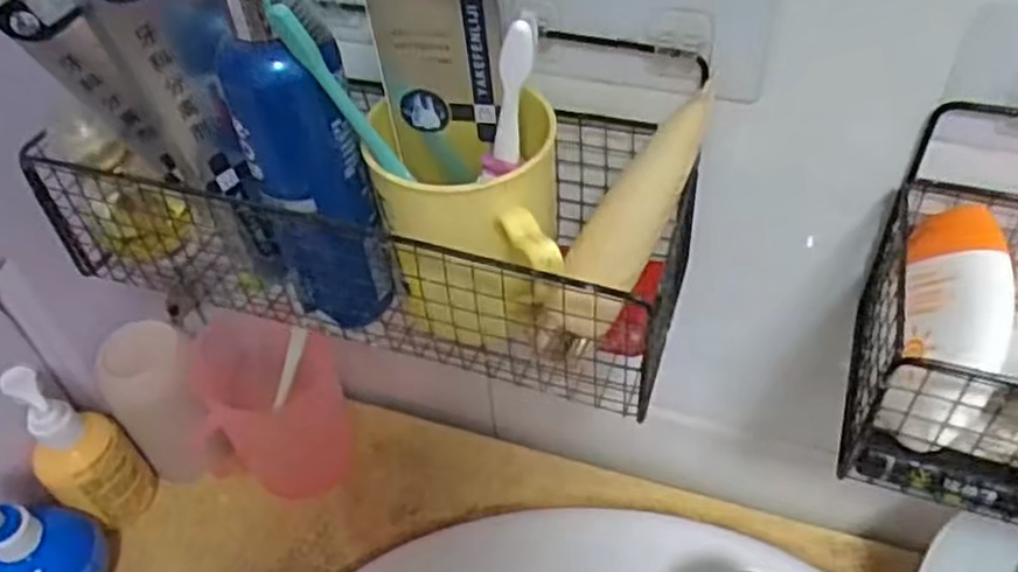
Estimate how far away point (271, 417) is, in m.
0.520
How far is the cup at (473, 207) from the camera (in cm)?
36.2
